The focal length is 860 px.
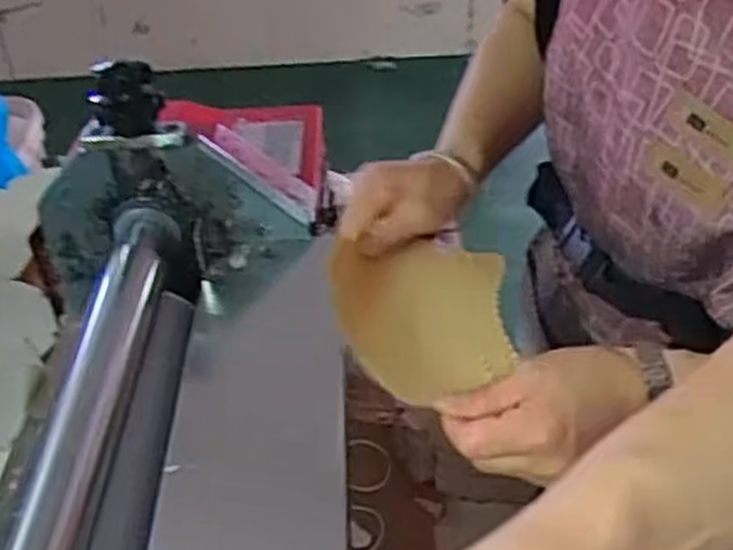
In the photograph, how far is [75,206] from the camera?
624mm

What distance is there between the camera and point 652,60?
1.574 feet

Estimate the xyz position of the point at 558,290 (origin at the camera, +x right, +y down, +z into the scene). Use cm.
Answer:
(14.5, 1.2, 65.5)

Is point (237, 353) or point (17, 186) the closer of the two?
point (237, 353)

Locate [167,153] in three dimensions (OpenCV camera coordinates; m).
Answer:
(-0.138, -0.084, 0.598)

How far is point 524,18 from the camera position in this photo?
2.314 feet

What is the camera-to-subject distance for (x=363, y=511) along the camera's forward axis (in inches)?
26.68

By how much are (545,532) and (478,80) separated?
1.380 feet

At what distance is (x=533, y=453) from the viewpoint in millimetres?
422

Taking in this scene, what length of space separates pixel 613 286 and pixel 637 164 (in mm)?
108

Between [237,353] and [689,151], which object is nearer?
[689,151]

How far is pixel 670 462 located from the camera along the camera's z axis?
27.6 cm

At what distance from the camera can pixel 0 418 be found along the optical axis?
71.1cm

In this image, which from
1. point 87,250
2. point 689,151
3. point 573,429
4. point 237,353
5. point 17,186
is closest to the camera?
point 573,429

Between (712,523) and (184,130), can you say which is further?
(184,130)

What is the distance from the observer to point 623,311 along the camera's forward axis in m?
0.586

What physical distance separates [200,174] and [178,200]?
0.026m

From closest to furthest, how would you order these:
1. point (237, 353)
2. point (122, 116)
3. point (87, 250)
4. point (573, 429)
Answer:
1. point (573, 429)
2. point (122, 116)
3. point (87, 250)
4. point (237, 353)

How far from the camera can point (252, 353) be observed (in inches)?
28.06

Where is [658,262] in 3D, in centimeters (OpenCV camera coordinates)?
(17.4, -0.7, 51.4)

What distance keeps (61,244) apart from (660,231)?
16.64 inches

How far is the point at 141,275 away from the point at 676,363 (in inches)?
13.32

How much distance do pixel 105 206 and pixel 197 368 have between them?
16.3 centimetres
